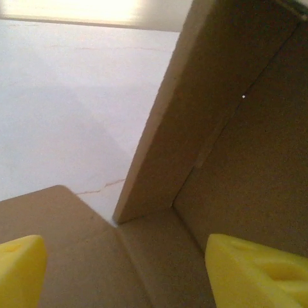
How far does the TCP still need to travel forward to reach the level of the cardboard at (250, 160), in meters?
0.047 m
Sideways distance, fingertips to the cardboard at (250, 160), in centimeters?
right by 6.5 cm
